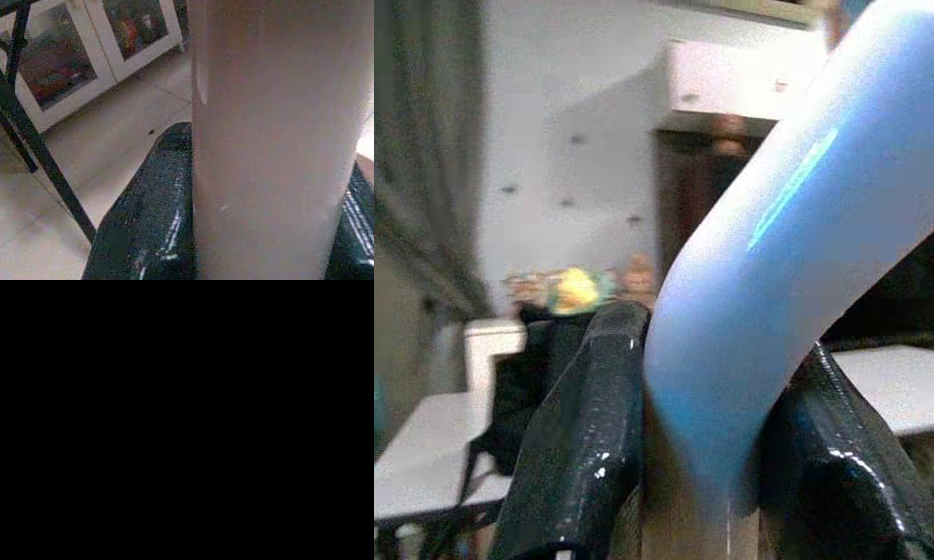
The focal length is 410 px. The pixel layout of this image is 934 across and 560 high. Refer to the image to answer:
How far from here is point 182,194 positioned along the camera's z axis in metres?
0.06

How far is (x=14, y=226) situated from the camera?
1.05 m

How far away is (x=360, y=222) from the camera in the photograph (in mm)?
60

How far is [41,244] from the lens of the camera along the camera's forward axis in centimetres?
99.9

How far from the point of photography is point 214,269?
61 millimetres

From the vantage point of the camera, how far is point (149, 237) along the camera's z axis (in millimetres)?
58

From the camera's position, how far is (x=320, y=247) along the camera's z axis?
0.06 m

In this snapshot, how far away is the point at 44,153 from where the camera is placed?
705 millimetres

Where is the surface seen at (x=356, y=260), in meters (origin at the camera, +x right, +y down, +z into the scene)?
(0.023, 0.017, 0.056)

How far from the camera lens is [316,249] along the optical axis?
5.8 cm
